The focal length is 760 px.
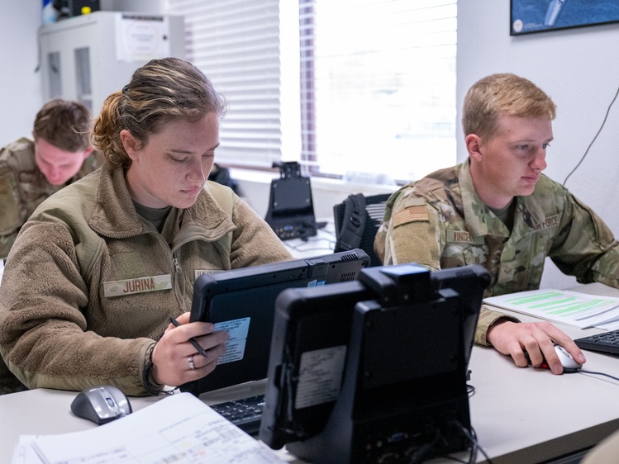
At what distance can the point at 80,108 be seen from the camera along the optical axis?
3.00m

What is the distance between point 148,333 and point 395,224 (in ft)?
2.25

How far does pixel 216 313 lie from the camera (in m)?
1.16

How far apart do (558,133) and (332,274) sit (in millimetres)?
1651

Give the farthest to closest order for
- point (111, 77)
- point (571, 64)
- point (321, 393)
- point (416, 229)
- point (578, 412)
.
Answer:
point (111, 77)
point (571, 64)
point (416, 229)
point (578, 412)
point (321, 393)

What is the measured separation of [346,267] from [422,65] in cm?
214

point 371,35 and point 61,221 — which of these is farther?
point 371,35

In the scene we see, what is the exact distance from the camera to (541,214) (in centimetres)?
209

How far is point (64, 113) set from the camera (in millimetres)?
2923

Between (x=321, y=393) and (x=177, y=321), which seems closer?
(x=321, y=393)

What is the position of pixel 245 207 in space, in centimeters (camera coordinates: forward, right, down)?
(176, -15, -6)

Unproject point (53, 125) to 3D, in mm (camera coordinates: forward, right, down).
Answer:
(2934, -1003, -416)

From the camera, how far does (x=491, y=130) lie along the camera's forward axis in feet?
6.41

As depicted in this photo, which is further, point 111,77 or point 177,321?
point 111,77

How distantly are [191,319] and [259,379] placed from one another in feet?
0.73

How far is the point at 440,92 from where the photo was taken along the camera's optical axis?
3.19m

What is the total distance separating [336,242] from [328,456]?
150 cm

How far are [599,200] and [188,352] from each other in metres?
1.83

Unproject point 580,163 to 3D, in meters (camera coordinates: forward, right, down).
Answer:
(2.60, 0.91, -0.23)

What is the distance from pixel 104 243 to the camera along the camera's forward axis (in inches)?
58.1

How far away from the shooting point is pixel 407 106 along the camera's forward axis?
336cm

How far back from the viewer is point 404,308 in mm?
978

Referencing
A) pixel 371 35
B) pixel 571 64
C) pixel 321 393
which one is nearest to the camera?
pixel 321 393
